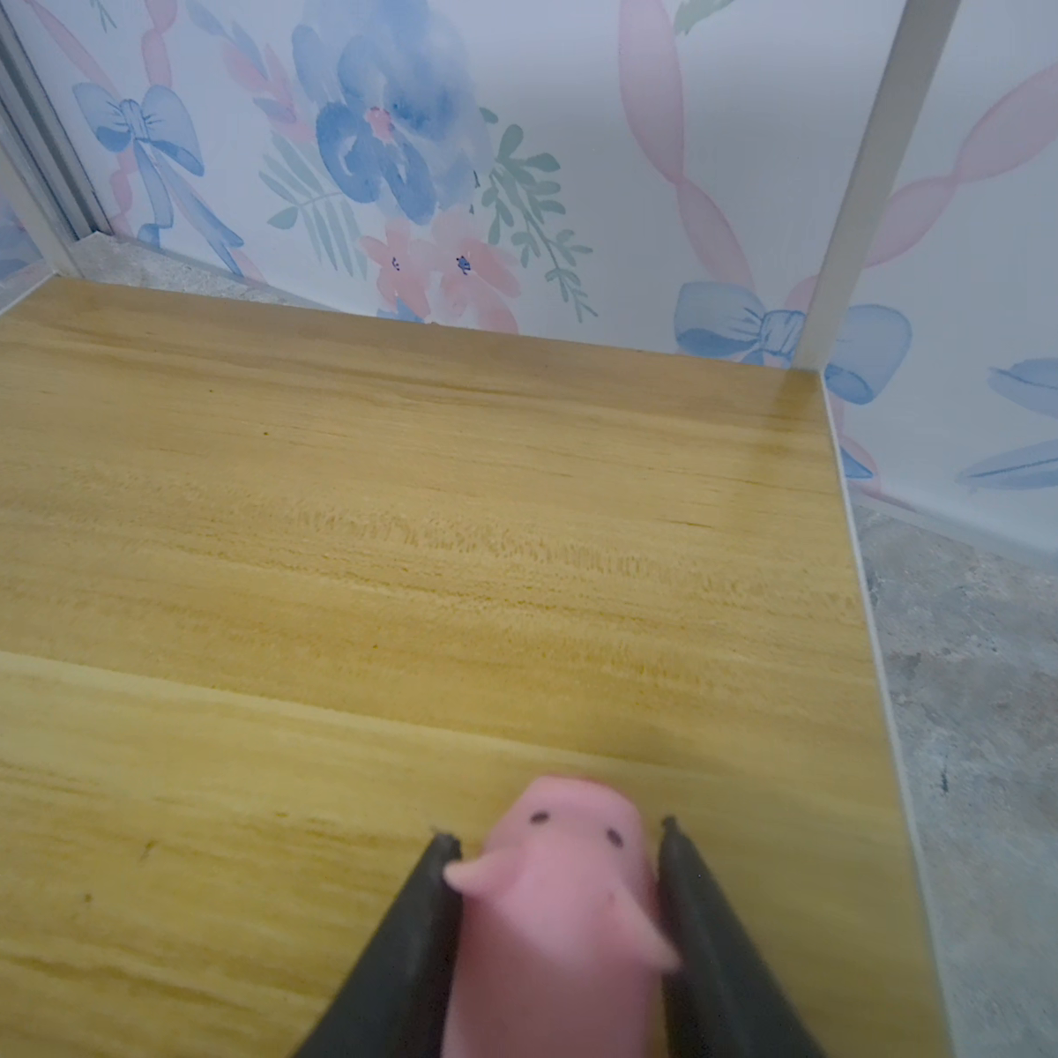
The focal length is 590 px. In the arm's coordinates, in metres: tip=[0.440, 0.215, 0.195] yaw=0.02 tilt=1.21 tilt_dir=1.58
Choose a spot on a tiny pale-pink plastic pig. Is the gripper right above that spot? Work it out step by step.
Tiny pale-pink plastic pig: at (565, 953)
Spot straight below the gripper: (552, 866)
Error right in the image: about 0.001 m
Error up in the image: about -0.013 m
Image right, in the arm's axes = (cos(yaw), sin(yaw)) = (cos(0.02), sin(0.02)) = (1.000, 0.020)
Image up, in the arm's axes = (-sin(yaw), cos(yaw)) = (-0.020, 1.000)
Move = error right * image right + error up * image up = 0.001 * (1.000, 0.020) + (-0.013) * (-0.020, 1.000) = (0.001, -0.013) m
New position = tip + move = (0.440, 0.215) + (0.001, -0.013) = (0.441, 0.202) m
Length of the move = sqrt(0.001^2 + (-0.013)^2) = 0.013 m
Lined up (within 0.02 m)? 0.013 < 0.02, so yes
